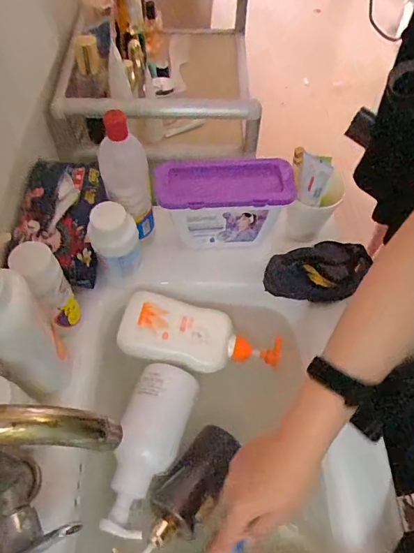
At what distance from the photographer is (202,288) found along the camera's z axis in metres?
0.591

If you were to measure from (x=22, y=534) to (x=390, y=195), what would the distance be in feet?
2.601

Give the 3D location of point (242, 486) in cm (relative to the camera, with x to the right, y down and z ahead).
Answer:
(3.4, 20.0, 38.9)

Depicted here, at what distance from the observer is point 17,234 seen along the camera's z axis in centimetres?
52.8

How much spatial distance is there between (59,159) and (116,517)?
1.922 ft

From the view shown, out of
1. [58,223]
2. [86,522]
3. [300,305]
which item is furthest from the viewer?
[300,305]

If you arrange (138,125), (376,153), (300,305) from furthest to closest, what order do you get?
(376,153) > (138,125) > (300,305)

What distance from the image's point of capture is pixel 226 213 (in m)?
0.544

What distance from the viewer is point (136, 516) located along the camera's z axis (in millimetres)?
456

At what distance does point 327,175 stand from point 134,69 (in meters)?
0.405

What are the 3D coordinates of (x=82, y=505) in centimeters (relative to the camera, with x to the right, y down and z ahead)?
(-14.2, 26.0, 46.3)

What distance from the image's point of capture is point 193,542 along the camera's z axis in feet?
1.485

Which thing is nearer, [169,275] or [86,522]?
[86,522]

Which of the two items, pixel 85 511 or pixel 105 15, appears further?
pixel 105 15

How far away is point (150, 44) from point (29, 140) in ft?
1.090

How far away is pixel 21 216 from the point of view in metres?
0.529

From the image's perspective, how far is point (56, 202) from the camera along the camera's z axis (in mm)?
545

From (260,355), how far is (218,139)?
0.377 m

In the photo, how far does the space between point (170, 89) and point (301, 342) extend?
0.496m

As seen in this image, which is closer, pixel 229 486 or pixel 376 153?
pixel 229 486

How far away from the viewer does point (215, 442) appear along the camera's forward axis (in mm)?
503

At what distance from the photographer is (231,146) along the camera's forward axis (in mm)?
726

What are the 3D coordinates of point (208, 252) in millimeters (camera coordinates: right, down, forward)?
(3, -36, 613)
